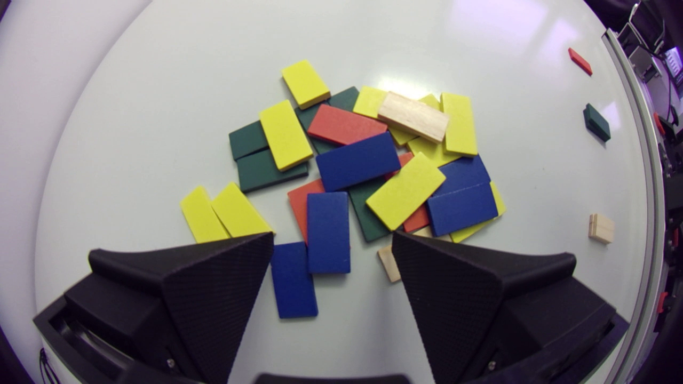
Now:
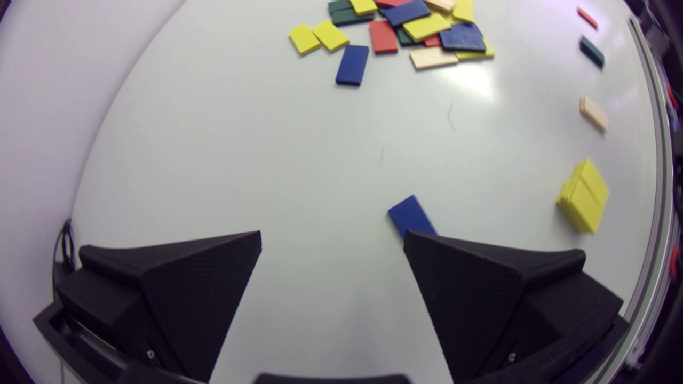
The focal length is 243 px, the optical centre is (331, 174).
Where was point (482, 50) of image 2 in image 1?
[491, 217]
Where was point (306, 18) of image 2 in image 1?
[200, 167]
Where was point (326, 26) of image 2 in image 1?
[232, 198]
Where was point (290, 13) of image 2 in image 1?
[177, 152]
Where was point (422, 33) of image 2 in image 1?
[398, 213]
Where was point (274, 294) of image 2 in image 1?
out of view
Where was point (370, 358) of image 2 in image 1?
out of view
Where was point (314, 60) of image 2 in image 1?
hidden
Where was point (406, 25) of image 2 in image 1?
[369, 197]
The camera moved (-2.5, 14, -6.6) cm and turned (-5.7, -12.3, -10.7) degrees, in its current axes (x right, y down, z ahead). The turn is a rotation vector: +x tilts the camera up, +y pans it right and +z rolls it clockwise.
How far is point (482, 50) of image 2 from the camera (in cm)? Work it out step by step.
Match in image 1: (491, 217)
Lens distortion: too large to triangulate
Estimated depth ≈ 16.1 cm
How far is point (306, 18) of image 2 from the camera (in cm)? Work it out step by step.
Match in image 1: (200, 167)
Lens distortion: too large to triangulate
Estimated depth ≈ 22.9 cm
